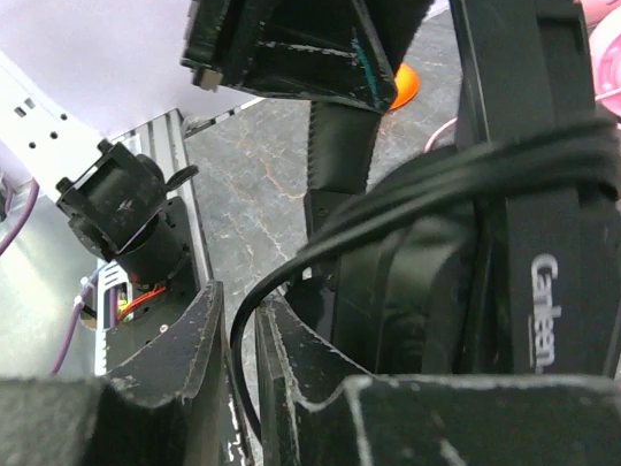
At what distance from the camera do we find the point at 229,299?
0.459 meters

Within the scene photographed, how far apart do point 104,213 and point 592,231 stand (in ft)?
1.175

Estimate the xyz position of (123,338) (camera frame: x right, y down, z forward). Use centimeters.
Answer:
(-17.8, 10.1, 45.5)

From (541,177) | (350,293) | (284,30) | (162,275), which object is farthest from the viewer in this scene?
(162,275)

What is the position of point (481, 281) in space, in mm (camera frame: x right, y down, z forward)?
(34, 10, 107)

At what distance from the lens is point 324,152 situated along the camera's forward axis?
24.5cm

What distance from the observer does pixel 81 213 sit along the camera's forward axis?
0.379 meters

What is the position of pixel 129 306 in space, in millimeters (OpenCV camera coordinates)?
(-180, 73, 473)

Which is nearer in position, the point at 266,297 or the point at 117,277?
the point at 266,297

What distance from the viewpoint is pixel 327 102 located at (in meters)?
0.237

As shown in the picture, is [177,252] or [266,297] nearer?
[266,297]

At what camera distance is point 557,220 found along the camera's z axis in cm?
10.4

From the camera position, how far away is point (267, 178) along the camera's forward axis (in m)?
0.556

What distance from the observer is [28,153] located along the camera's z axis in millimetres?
364

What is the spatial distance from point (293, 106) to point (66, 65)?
316 mm

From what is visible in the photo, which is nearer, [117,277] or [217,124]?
[117,277]

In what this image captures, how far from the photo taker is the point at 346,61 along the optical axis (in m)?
0.216

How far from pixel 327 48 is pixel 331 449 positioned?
19.0cm

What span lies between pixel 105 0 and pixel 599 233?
652mm

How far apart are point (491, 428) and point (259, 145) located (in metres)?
0.585

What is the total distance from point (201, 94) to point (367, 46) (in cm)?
54.7

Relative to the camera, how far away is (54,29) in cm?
59.9

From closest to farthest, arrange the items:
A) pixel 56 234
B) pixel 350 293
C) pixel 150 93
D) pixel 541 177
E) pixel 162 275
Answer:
pixel 541 177 < pixel 350 293 < pixel 162 275 < pixel 56 234 < pixel 150 93
